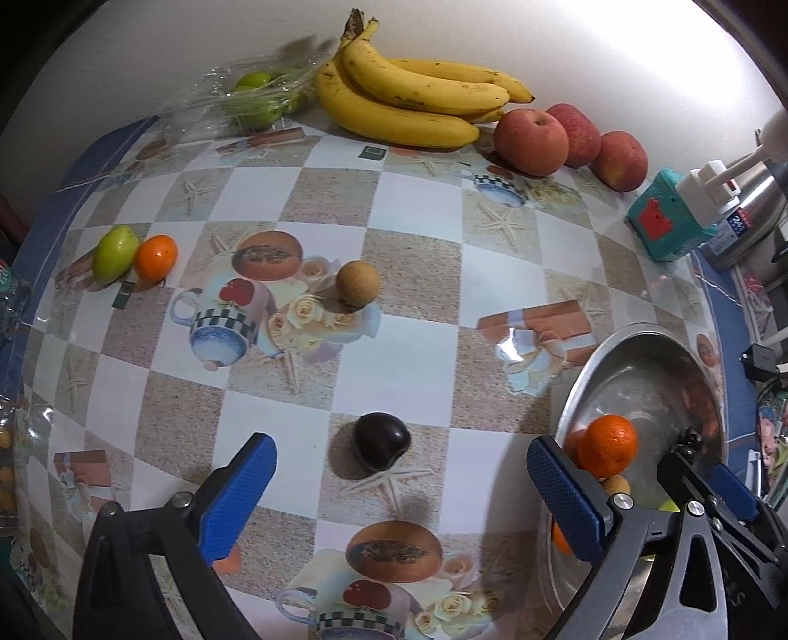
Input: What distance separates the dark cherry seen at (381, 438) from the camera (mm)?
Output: 138 mm
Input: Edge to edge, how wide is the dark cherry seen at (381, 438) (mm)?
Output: 27 mm
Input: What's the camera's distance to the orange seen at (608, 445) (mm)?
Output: 136 mm
